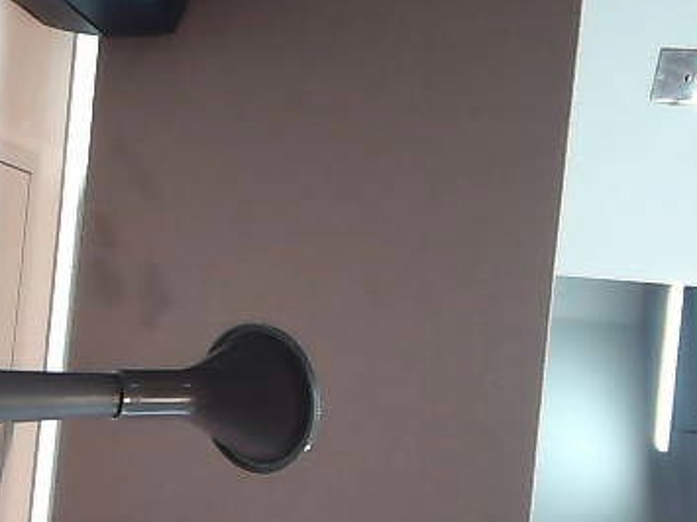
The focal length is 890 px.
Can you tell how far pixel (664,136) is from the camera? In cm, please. About 309.3 cm.
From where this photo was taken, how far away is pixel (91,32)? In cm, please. About 63.2 cm.
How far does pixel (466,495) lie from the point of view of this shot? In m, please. About 0.594 m.
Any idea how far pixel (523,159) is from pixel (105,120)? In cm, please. About 29.5 cm.
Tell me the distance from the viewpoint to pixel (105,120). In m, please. About 0.642 m.
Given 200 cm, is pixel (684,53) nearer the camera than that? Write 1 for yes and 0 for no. 0
